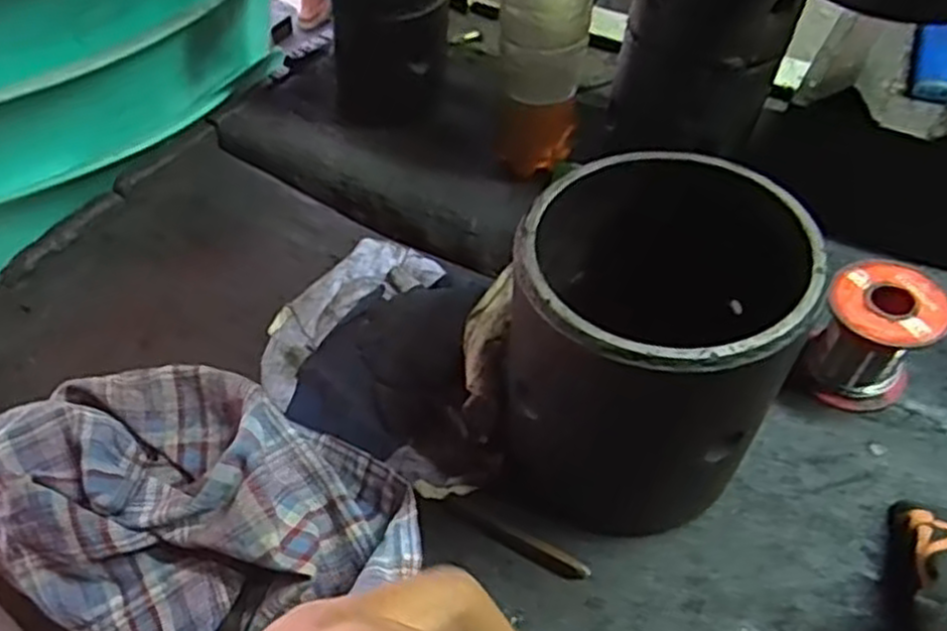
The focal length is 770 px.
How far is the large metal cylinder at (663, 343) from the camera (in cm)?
33.2
